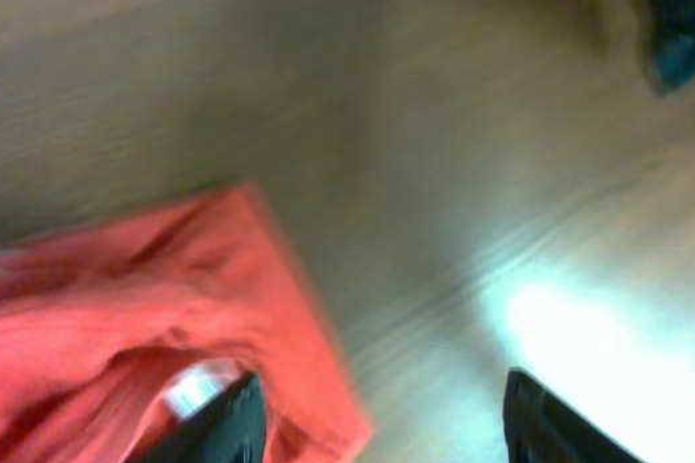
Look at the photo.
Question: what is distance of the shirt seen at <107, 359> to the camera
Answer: Approximately 9.0 in.

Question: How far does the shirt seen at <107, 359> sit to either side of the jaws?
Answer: Left: 5.8 in.

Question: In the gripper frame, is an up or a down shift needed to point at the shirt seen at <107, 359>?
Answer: Down.

